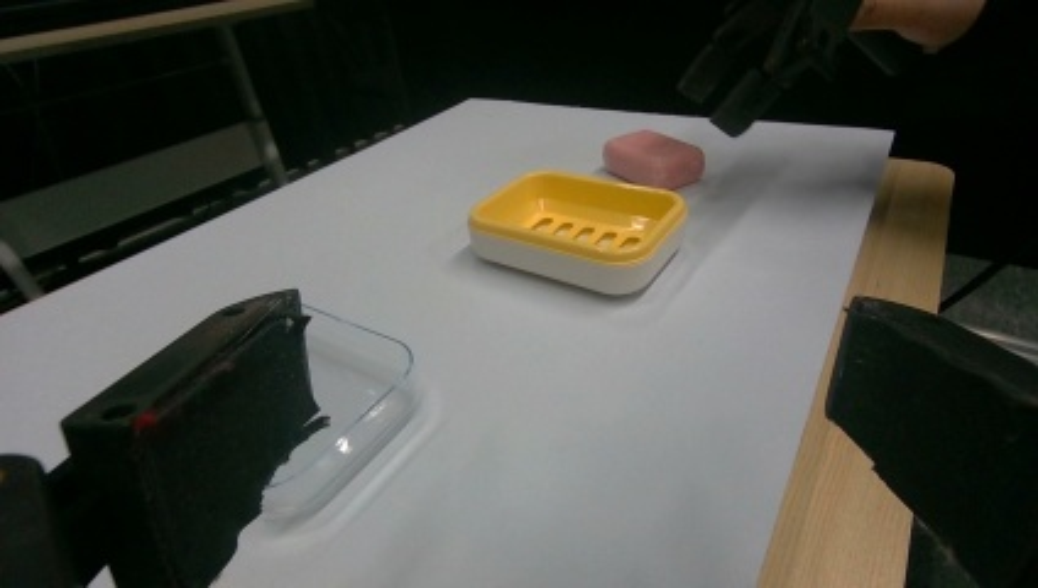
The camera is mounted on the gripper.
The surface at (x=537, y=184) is 3.2 centimeters above the table.
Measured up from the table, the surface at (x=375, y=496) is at 0.0 centimeters.
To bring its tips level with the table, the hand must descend 12.0 centimeters.
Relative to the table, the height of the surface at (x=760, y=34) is 11.6 centimeters.
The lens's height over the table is 19.1 centimeters.
